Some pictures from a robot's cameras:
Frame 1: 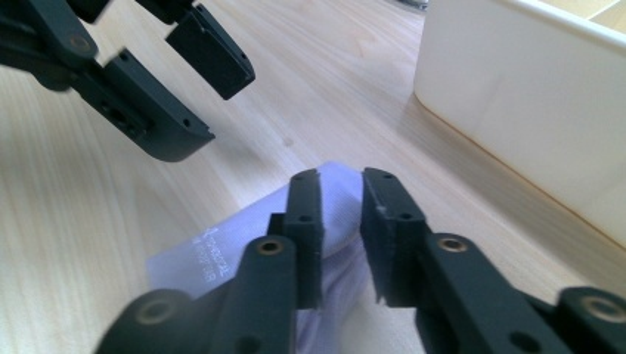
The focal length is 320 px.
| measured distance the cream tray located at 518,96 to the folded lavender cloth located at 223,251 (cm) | 13 |
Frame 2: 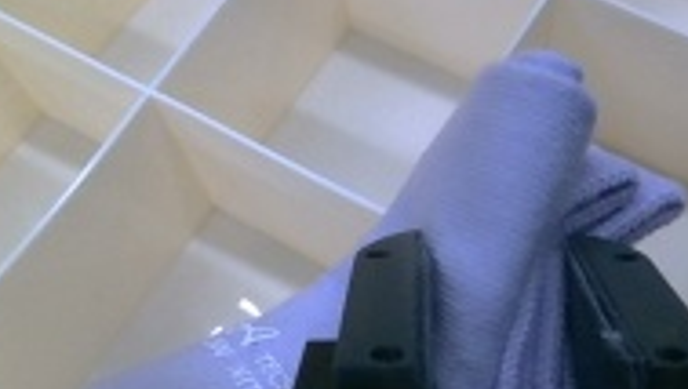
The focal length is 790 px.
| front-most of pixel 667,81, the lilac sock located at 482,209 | lilac sock located at 482,209 |
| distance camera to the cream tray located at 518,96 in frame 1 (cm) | 14 |
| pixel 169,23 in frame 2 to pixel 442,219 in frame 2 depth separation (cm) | 13 |
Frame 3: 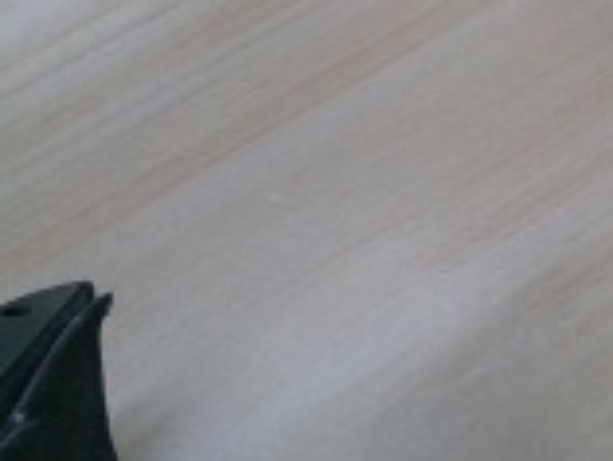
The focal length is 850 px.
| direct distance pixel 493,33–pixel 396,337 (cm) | 7 |
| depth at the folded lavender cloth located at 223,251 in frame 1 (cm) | 9 |
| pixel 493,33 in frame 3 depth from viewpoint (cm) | 16 |
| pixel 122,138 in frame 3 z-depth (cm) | 14 |
